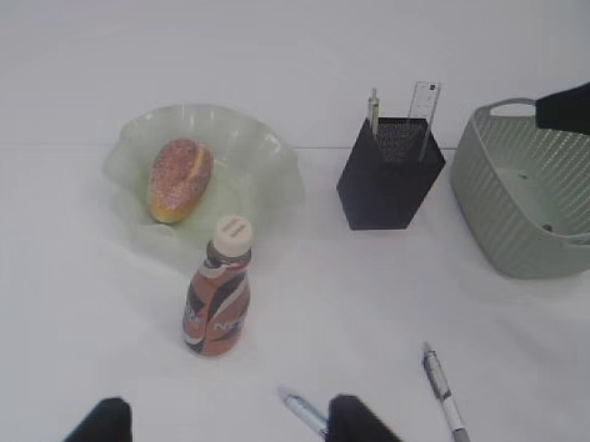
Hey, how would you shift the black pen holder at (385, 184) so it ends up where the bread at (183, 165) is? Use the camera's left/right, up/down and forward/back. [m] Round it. 0.22 left; 0.02 up; 0.00 forward
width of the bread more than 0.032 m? yes
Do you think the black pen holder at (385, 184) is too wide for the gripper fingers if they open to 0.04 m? yes
